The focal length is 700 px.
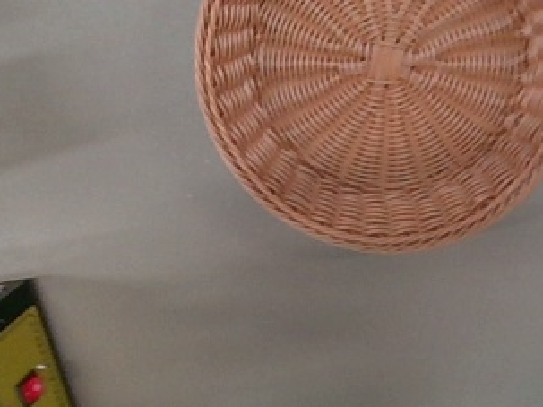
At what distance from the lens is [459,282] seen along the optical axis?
61.2cm

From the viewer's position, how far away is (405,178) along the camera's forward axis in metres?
0.58

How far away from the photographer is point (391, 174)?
580 mm

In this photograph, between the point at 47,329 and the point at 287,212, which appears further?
the point at 47,329

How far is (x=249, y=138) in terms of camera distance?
57.3cm

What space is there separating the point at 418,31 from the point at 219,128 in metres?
0.17

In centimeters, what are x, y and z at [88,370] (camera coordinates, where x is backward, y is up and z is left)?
(-70.4, -16.4, 17.7)

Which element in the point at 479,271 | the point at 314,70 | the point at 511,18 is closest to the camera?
the point at 511,18

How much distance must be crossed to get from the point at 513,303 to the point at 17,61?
0.49 metres

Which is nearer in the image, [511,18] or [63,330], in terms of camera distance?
[511,18]

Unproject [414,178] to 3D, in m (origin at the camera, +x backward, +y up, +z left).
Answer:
(-0.576, 0.021, -0.121)

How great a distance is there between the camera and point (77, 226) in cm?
66.1

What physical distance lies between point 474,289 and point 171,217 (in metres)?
0.28

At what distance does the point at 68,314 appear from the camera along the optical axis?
27.15 inches

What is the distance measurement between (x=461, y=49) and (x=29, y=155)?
1.278ft

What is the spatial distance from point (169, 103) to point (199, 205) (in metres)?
0.09

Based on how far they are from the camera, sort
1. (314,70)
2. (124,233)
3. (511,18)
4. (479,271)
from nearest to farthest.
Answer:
1. (511,18)
2. (314,70)
3. (479,271)
4. (124,233)

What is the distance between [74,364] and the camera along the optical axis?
2.311ft

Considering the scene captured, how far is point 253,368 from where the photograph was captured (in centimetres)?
67.3

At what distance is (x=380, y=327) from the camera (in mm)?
638

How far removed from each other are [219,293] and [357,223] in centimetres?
16.1

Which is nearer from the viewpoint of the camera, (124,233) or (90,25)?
(90,25)

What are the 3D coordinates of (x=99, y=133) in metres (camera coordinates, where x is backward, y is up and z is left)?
(-0.632, 0.061, 0.149)
